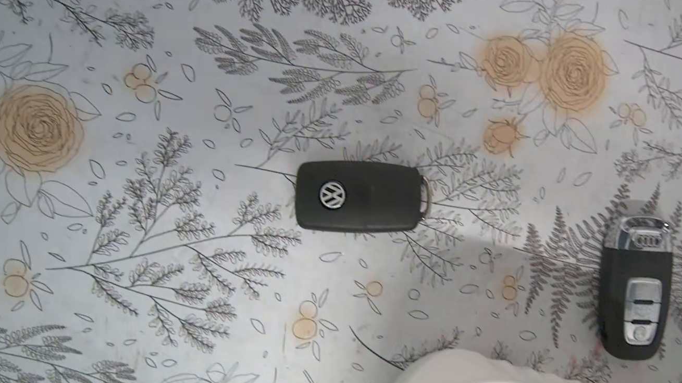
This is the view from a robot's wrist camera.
**If the Audi fob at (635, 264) were shoved to the left across the picture, would it head toward the middle or the edge?**
The middle.

**To move the Audi fob off the picture by the shortest route, should it be slid right or left?**
Right.

